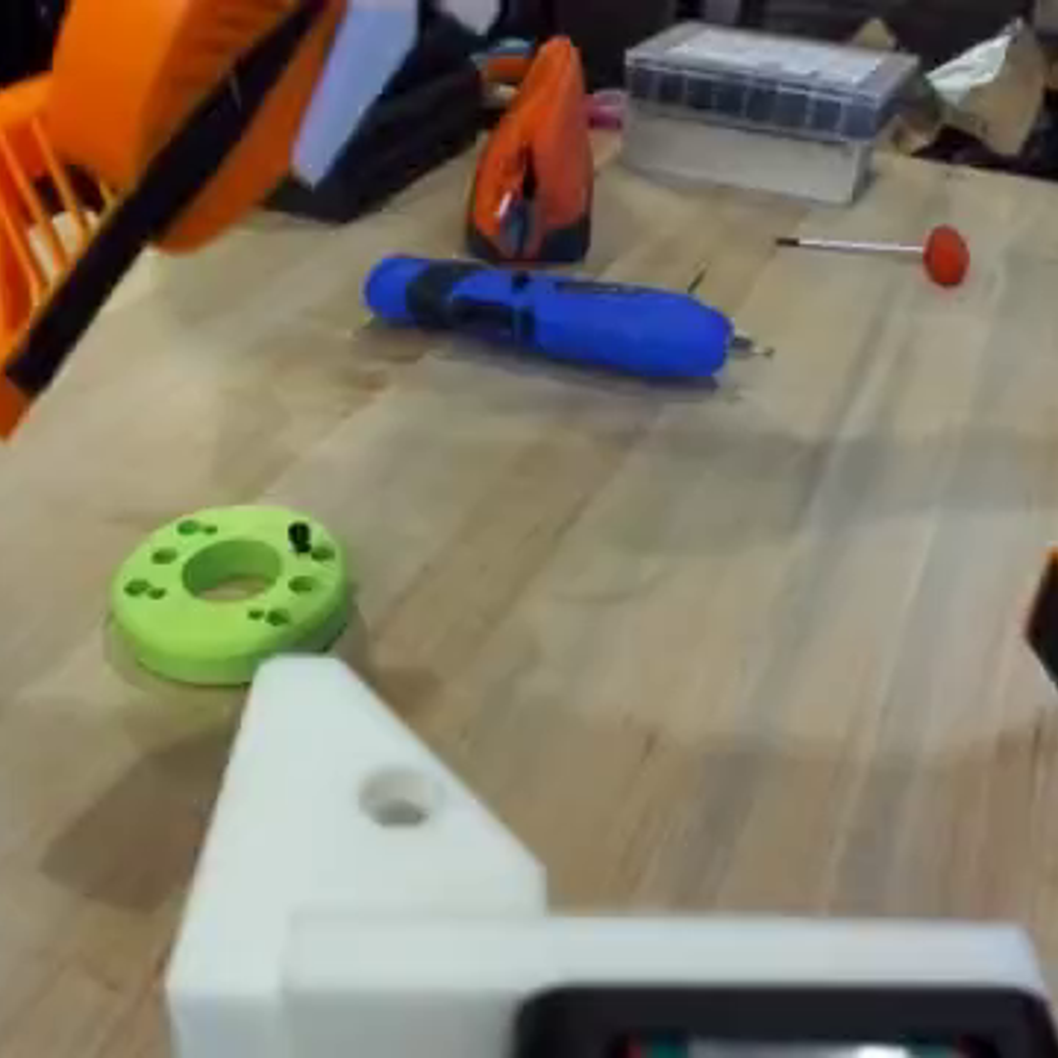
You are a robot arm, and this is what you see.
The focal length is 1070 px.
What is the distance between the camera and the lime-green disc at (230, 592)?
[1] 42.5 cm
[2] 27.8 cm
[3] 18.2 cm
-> 1
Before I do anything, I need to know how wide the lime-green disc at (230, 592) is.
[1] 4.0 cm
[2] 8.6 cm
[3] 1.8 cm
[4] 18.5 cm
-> 2
